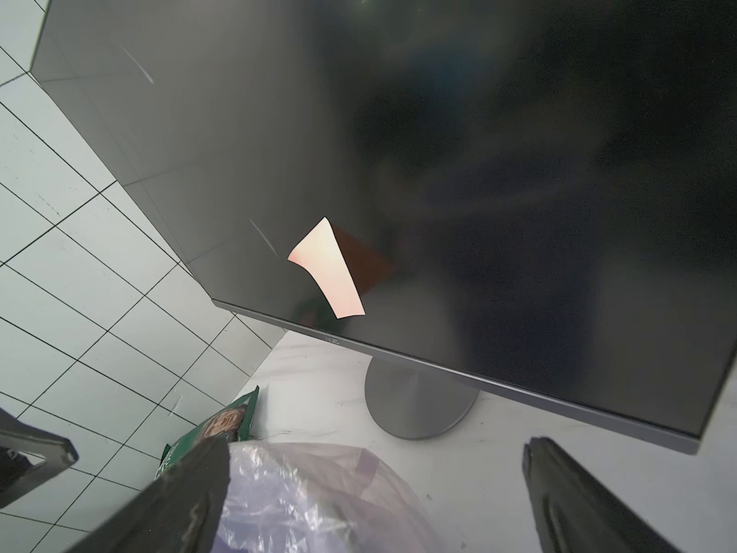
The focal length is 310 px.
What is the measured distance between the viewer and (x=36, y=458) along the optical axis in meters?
0.21

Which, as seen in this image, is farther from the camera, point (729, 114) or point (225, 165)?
point (225, 165)

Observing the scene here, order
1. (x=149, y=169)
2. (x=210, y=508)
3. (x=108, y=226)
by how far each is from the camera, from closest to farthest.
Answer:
(x=210, y=508), (x=149, y=169), (x=108, y=226)

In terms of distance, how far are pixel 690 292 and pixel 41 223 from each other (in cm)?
79.6

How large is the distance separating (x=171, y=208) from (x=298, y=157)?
0.926 ft

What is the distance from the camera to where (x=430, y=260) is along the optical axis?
0.20m

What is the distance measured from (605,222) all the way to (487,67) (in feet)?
0.26

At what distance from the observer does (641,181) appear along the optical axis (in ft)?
0.38

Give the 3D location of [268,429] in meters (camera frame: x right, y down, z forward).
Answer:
(-0.191, 0.274, 0.601)

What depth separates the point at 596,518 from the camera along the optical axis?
2.56 inches

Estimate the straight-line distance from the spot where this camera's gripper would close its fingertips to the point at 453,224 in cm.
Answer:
12.2

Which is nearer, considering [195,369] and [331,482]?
[331,482]

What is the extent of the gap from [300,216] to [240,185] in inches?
2.63

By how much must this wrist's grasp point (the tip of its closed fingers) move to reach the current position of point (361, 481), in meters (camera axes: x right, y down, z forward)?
(-0.008, 0.068, 0.097)

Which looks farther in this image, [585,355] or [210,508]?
[585,355]

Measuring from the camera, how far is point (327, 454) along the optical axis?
0.21 metres

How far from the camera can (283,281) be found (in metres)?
0.35

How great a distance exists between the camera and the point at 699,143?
101mm

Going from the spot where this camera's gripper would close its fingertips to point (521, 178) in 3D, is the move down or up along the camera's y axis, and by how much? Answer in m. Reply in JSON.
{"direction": "up", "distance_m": 0.093}

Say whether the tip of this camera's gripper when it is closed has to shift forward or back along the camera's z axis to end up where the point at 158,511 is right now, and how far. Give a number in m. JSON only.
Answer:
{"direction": "back", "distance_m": 0.026}

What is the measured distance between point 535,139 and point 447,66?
4.8 cm

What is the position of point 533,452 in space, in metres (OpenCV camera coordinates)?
(0.051, 0.051, 0.094)

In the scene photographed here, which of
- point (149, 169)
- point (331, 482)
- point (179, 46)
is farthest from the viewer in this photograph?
point (149, 169)

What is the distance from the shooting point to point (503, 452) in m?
0.38

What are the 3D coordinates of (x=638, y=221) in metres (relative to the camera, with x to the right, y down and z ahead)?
(0.112, -0.021, 0.125)

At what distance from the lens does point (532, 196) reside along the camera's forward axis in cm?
14.3

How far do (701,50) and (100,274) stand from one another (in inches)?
30.73
